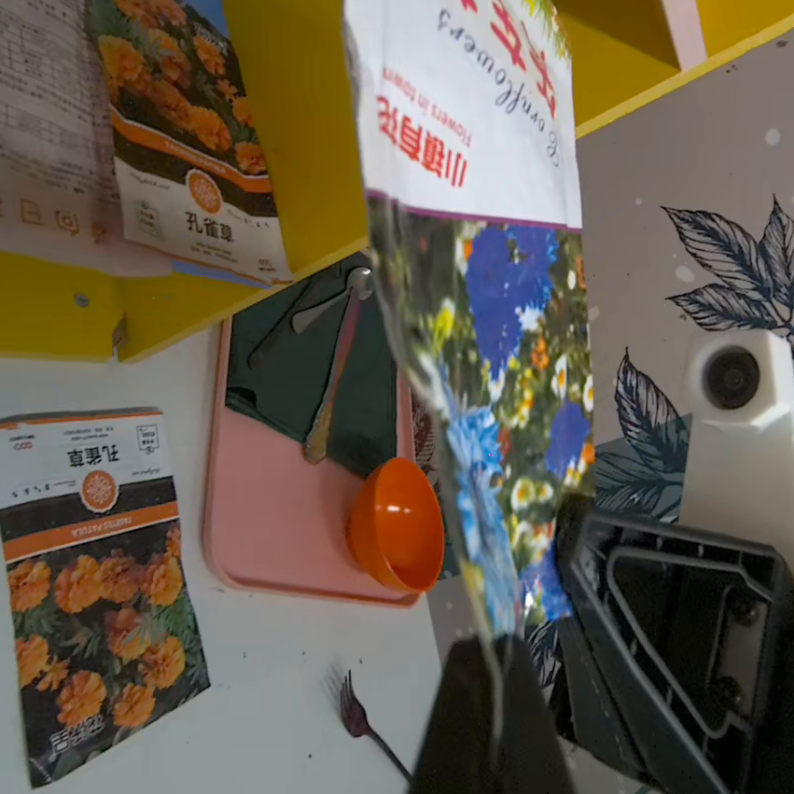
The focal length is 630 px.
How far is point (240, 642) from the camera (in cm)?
44.4
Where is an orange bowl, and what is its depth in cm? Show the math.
Location: (400, 526)
Opposite edges: (384, 586), (417, 465)
Span in the image = sqrt((417 - 384)^2 + (586 - 465)^2) = 125 px
True span: about 11.0 cm
Distance from the camera = focal length * true span / span in the image = 630 * 11.0 / 125 = 55.4 cm
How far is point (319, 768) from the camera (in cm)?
46.7
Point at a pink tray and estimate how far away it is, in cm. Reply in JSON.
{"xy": [272, 526], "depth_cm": 50.3}
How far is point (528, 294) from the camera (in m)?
0.13
